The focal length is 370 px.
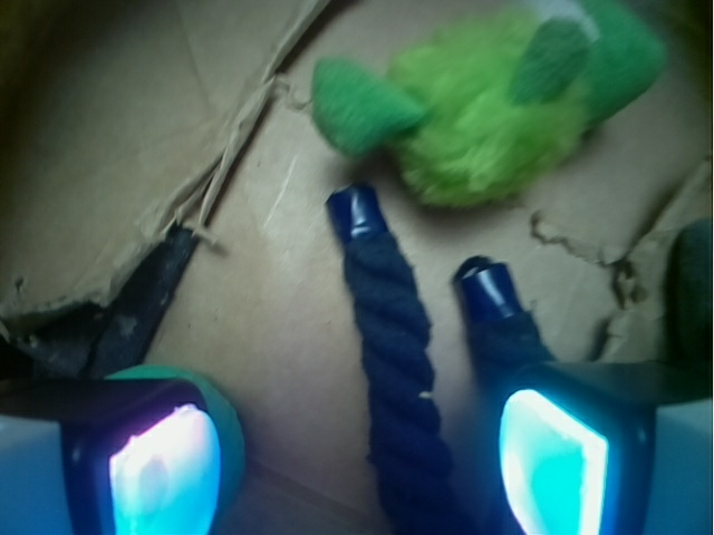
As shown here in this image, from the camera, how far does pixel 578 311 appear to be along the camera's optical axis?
3.84 inches

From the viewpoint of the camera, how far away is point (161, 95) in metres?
0.10

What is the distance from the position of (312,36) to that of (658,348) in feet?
0.43

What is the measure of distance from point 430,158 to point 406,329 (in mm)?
39

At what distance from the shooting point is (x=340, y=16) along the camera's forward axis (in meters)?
0.10

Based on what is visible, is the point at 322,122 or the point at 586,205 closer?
the point at 322,122

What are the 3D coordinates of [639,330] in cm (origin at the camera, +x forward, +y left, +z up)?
(9.5, -8.2, -1.6)

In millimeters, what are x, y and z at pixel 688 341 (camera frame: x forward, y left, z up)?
(87, -91, -18)

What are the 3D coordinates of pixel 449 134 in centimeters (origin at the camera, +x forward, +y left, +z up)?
(7.2, -2.2, 2.7)

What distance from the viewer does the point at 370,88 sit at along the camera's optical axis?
0.07 meters

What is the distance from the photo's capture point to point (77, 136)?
0.346 feet

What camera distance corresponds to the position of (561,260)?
9.9 cm

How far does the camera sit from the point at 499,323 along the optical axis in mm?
89

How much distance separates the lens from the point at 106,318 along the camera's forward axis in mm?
90

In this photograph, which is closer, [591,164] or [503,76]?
[503,76]

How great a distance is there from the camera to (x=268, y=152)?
4.04 inches

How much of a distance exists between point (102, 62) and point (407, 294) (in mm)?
116

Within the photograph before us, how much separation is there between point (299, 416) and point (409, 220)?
0.06 metres

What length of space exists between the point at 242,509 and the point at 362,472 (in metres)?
0.03

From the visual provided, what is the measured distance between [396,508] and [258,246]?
0.07 metres
